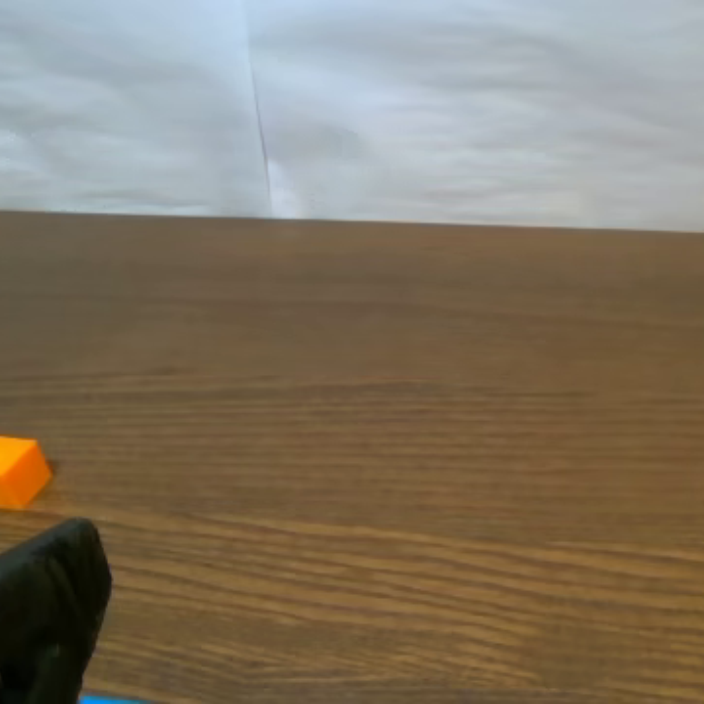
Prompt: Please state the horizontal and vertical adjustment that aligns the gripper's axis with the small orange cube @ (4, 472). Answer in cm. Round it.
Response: To center the small orange cube @ (4, 472) on the tool axis, the gripper moves 21 centimetres left and 13 centimetres down.

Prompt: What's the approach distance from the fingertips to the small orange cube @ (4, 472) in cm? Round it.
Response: Only counting the approach direction, the small orange cube @ (4, 472) is forward of the fingertip plane by 18 centimetres.

